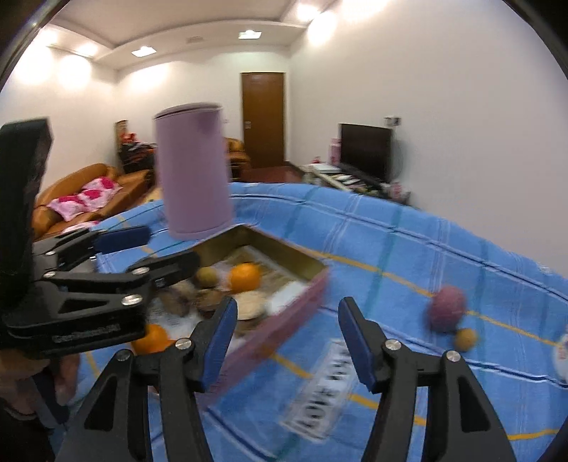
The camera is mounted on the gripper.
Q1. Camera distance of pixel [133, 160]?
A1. About 9.7 feet.

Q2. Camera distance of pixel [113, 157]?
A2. About 9.6 feet.

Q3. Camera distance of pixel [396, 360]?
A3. About 0.2 feet.

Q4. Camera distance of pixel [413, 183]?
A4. About 4.6 feet.

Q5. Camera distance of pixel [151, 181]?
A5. About 9.4 feet.

